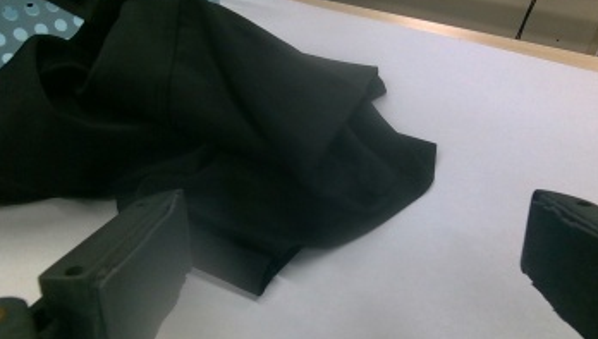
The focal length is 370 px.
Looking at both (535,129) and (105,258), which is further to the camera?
(535,129)

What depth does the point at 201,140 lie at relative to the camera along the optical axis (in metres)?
0.196

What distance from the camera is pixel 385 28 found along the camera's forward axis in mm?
405

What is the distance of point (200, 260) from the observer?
167mm

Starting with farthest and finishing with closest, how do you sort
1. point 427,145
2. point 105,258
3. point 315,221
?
point 427,145
point 315,221
point 105,258

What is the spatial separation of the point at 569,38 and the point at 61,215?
4.898 feet

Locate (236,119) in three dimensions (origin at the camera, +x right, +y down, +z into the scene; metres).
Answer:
(-0.031, -0.024, 0.187)

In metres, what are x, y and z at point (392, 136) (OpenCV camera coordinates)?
(0.056, -0.019, 0.221)

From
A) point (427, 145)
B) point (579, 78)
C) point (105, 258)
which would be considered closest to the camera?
point (105, 258)

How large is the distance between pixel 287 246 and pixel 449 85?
202 mm

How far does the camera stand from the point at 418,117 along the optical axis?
254mm

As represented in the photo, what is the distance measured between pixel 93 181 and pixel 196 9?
10.6cm

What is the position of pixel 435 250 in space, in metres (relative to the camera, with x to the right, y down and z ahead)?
(0.062, 0.037, 0.164)

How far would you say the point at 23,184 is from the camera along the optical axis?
20.0 centimetres

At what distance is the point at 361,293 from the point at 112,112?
0.153m

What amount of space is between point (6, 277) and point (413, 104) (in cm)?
25.3

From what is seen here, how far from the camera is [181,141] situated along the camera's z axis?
0.201 m

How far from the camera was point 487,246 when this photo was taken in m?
0.163

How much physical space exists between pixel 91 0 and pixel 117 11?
0.013 meters

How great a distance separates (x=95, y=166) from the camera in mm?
203

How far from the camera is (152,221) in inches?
3.10

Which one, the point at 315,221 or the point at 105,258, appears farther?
the point at 315,221
